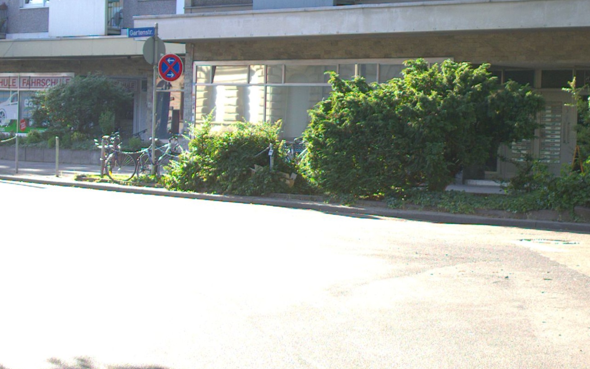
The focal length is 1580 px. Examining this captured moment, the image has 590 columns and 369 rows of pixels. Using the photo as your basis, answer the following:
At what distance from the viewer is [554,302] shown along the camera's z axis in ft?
43.7

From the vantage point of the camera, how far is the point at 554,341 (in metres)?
11.1

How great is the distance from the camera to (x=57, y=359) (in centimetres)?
990

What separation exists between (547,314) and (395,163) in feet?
48.1

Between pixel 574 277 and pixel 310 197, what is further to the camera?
pixel 310 197

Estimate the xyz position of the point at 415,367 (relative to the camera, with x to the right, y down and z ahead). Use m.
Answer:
(0.75, 1.14, 9.97)

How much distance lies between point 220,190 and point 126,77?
2817 centimetres

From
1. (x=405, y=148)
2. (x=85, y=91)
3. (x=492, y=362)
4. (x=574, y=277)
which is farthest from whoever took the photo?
(x=85, y=91)

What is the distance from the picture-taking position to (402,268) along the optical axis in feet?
52.7

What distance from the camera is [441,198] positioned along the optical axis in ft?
86.1

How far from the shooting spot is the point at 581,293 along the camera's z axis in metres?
13.9

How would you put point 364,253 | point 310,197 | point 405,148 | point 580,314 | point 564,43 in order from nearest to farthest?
point 580,314 < point 364,253 < point 405,148 < point 310,197 < point 564,43

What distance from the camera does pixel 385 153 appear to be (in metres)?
27.4

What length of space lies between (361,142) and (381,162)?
55cm

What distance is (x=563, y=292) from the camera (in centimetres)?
1397

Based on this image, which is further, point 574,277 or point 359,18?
point 359,18

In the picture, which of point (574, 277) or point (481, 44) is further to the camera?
point (481, 44)

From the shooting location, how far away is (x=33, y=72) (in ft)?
199

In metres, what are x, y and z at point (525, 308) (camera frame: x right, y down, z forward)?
(1.87, 1.00, 12.88)

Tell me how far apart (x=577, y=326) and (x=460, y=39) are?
25335mm

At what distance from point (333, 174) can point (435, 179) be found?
81.4 inches

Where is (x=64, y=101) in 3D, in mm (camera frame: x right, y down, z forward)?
(-7037, -2503, 48287)

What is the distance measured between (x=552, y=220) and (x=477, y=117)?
2742mm
